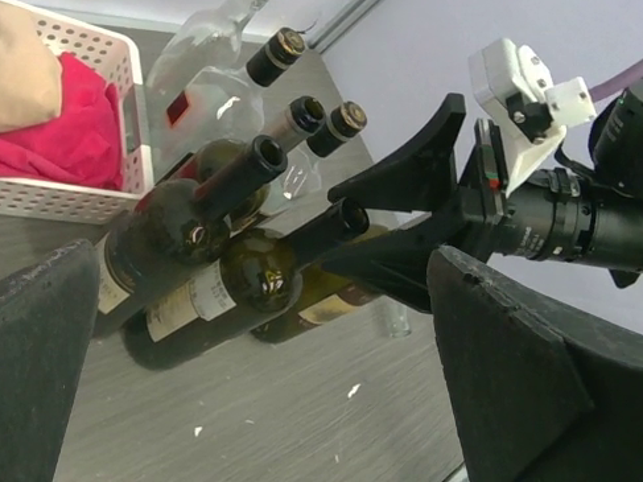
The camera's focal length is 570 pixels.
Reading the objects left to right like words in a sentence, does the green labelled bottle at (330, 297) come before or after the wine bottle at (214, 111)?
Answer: after
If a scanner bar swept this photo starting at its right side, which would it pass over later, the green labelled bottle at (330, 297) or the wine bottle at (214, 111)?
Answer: the wine bottle
